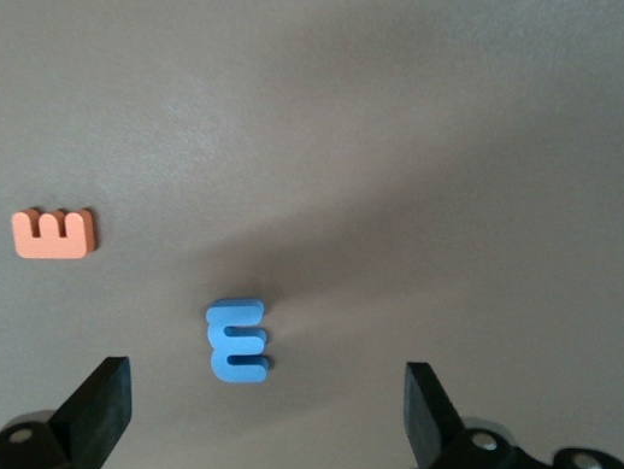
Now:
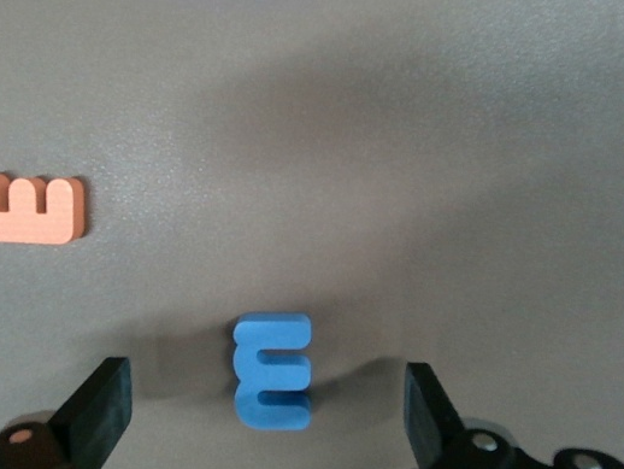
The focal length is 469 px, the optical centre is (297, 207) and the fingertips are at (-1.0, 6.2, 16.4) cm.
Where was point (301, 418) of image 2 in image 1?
[261, 374]
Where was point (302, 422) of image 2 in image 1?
[262, 376]
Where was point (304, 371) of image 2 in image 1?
[259, 341]
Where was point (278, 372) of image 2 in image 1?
[241, 342]
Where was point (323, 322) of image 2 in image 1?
[280, 297]
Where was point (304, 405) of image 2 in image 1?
[262, 364]
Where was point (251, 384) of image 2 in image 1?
[221, 351]
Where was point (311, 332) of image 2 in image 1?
[263, 313]
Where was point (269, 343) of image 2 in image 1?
[232, 321]
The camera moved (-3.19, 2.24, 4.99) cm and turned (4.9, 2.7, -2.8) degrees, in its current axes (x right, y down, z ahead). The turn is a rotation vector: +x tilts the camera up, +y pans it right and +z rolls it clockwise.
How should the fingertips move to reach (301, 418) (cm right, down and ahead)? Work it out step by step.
Same point in image 1: (261, 374)
Lens distortion: small
Without the rotation = (261, 374) rotated by (-4.9, -2.7, 2.8) degrees = (228, 419)
Disparity in x = 228 - 301 = -73 px
Pixels from centre = 228 - 297 = -69 px
Depth = (focal length · move right - pixels from centre · move ahead) / disparity = (469 · (-3.19) - (-69) · 4.99) / (-73) = (-1496.11 - (-344.31)) / (-73) = -1151.8 / (-73) = 15.8 cm
Right of the camera = (x - centre x) · depth / focal length = (301 - 297) · 15.8 / 469 = 0.1 cm
Down from the camera = (y - centre y) · depth / focal length = (418 - 207) · 15.8 / 469 = 7.1 cm
Offset = (right, down, depth) - fingertips = (0.1, 7.1, 15.8) - (-1.0, 6.2, 16.4) = (1.1, 0.9, -0.6) cm
Is that point where the fingertips would close? yes
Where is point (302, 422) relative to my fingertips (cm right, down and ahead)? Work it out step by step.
Same point in image 1: (262, 376)
Lens distortion: small
Without the rotation = (262, 376) rotated by (-4.9, -2.7, 2.8) degrees = (228, 421)
Disparity in x = 228 - 302 = -74 px
Pixels from centre = 228 - 297 = -69 px
Depth = (focal length · move right - pixels from centre · move ahead) / disparity = (469 · (-3.19) - (-69) · 4.99) / (-74) = (-1496.11 - (-344.31)) / (-74) = -1151.8 / (-74) = 15.6 cm
Right of the camera = (x - centre x) · depth / focal length = (302 - 297) · 15.6 / 469 = 0.2 cm
Down from the camera = (y - centre y) · depth / focal length = (422 - 207) · 15.6 / 469 = 7.2 cm
Offset = (right, down, depth) - fingertips = (0.2, 7.2, 15.6) - (-1.0, 6.2, 16.4) = (1.2, 1.0, -0.8) cm
Is that point where the fingertips would close? yes
